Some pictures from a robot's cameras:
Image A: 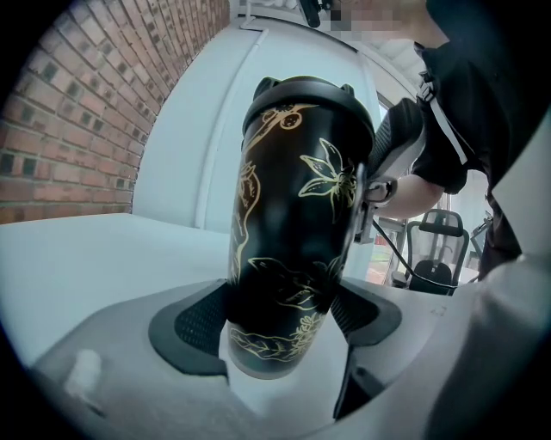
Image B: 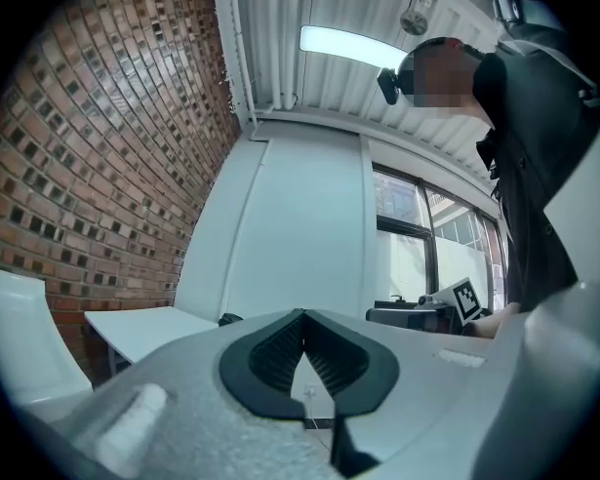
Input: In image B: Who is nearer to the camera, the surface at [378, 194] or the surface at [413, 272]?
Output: surface at [413, 272]
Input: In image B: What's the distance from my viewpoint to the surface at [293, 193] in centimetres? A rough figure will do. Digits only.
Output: 110
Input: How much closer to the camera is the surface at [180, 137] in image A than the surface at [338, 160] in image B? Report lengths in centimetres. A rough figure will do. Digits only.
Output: 77
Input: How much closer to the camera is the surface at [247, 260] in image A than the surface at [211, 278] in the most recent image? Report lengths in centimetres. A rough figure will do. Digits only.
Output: 81
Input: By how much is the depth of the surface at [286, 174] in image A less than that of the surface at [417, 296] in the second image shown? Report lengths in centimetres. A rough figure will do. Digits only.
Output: 117
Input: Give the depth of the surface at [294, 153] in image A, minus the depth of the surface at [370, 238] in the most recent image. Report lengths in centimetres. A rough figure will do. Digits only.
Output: -95
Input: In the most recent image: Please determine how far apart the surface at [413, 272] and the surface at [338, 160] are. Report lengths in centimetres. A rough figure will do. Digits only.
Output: 137
